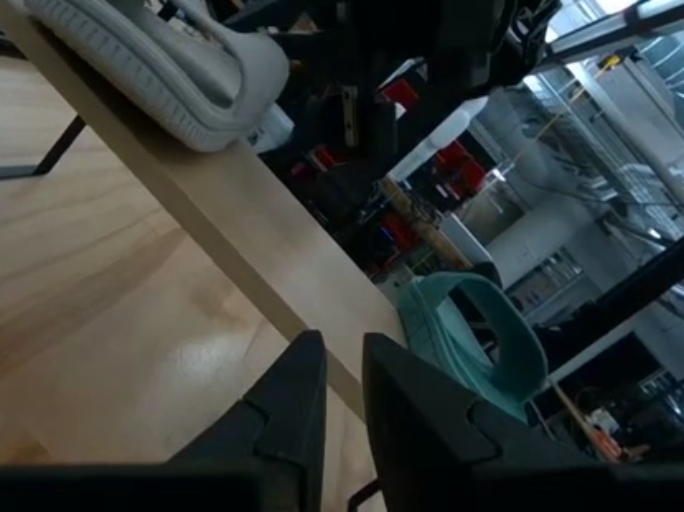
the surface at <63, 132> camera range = 20.0 in
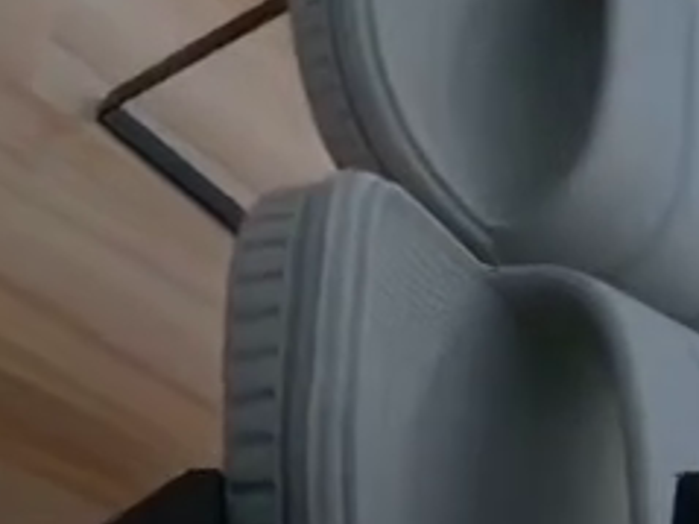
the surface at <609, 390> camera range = 5.8 in
